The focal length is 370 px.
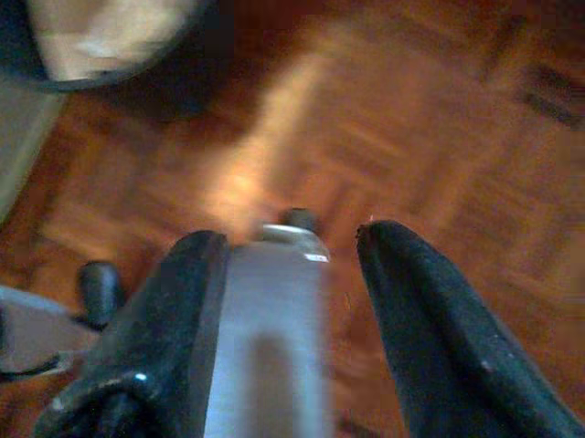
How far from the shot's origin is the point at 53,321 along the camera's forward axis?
446 mm

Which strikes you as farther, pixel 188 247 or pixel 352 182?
pixel 352 182

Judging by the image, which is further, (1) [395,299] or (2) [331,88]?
(2) [331,88]

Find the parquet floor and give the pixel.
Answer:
(430, 137)

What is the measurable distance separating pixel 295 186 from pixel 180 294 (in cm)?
58.1

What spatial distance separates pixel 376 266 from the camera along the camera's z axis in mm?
89

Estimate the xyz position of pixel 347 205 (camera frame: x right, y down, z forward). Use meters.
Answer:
(0.100, -0.018, 0.646)

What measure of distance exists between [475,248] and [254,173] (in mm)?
418

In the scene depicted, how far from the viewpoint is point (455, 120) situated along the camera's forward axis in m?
0.638

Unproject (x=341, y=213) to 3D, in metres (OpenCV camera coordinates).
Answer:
(0.089, -0.003, 0.647)

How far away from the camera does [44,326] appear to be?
0.427 meters

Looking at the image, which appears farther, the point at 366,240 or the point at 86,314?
the point at 86,314

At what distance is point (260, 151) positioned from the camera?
0.636 m

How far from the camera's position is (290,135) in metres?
0.635

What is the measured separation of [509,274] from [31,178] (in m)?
0.871

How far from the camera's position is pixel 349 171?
2.104 feet

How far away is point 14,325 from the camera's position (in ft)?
1.247

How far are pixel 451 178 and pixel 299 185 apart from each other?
26.9 centimetres
